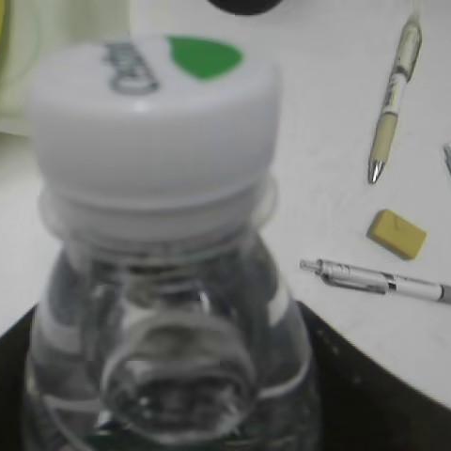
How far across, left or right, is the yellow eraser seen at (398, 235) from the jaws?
Roughly 158 millimeters right.
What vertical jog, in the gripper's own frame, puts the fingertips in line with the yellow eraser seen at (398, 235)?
The gripper should go 54 millimeters down.
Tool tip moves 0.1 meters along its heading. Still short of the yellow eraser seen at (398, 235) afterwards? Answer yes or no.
yes
